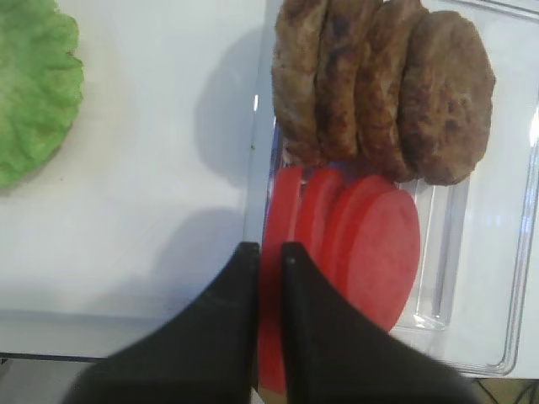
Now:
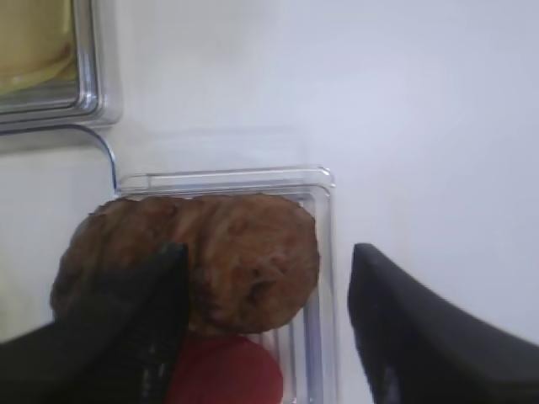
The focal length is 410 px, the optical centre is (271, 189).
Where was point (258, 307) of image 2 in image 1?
[448, 146]
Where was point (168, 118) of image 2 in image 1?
out of view
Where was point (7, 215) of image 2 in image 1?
out of view
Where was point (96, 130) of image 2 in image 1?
out of view
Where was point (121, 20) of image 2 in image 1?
out of view
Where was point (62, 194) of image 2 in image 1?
out of view
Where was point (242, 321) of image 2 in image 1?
[437, 153]
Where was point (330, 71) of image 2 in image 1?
out of view
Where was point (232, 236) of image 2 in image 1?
[449, 46]
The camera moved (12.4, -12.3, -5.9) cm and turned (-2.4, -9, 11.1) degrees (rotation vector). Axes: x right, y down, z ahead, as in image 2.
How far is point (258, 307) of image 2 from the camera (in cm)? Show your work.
Match in image 1: (448, 146)
Lens distortion: small
Corrected for the turn = (448, 146) rotated by (2.4, 9, -11.1) degrees = (517, 81)
Shift in x = 517 - 258 = 259 px
Pixels from centre = 517 - 271 = 246 px
Depth = (focal length · move right - pixels from centre · move ahead) / shift = (410 · 12.4 - 246 · (-5.9)) / 259 = (5084 - (-1451.4)) / 259 = 6535.4 / 259 = 25.2 cm
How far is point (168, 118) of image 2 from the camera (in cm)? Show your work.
Match in image 1: out of view, so can't triangulate
Estimated depth ≈ 29.5 cm
